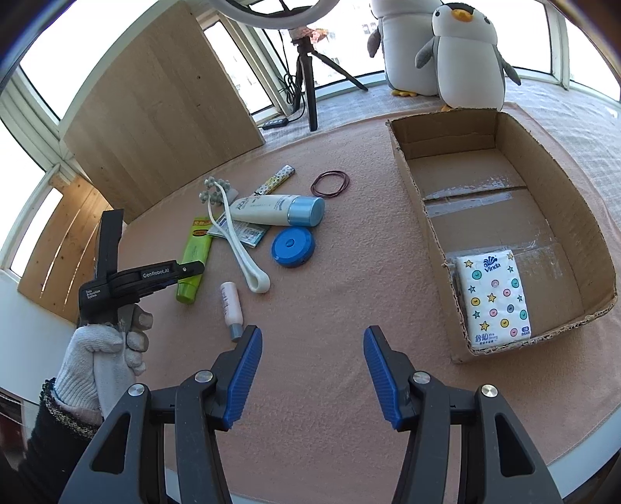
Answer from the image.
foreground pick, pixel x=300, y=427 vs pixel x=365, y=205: Pixel x=300, y=427
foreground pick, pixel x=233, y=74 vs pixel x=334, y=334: Pixel x=334, y=334
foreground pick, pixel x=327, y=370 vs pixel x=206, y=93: Pixel x=327, y=370
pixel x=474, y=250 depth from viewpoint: 189 millimetres
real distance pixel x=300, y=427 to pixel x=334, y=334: 93 millimetres
